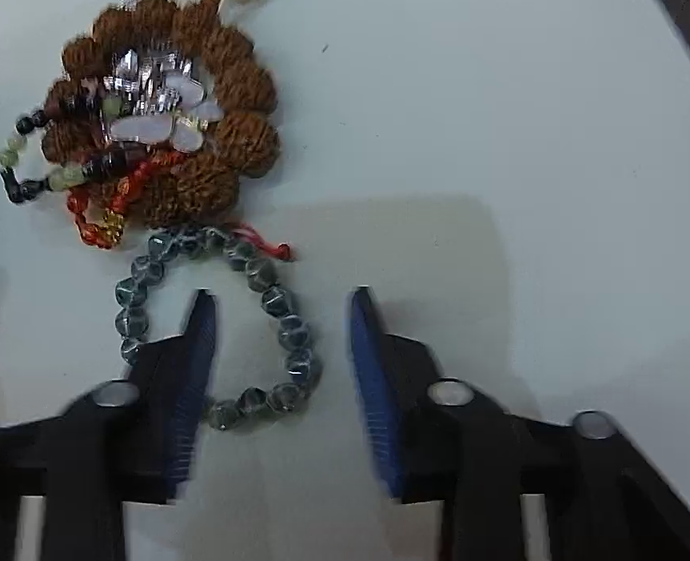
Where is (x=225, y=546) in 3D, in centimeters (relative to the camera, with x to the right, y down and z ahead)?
(-3.4, 8.7, 13.9)

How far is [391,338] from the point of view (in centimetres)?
10.8

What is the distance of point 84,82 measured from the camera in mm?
157

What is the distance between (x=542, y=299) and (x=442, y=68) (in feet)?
0.26

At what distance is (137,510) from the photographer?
0.476ft

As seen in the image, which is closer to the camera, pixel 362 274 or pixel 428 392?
pixel 428 392

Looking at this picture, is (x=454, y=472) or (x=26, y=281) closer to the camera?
(x=454, y=472)

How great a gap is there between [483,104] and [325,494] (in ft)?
0.41

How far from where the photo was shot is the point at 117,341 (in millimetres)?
155

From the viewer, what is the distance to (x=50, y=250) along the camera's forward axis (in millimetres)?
165

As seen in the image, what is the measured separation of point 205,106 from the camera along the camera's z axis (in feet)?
0.50

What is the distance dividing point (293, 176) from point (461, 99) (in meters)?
0.06

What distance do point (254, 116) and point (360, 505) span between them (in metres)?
0.12

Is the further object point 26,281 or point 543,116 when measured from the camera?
point 26,281

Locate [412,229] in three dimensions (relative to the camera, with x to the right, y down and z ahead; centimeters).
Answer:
(2.0, -1.4, 14.1)

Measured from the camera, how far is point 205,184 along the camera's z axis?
141mm

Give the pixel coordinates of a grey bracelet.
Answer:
(269, 298)

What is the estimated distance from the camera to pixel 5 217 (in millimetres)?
172
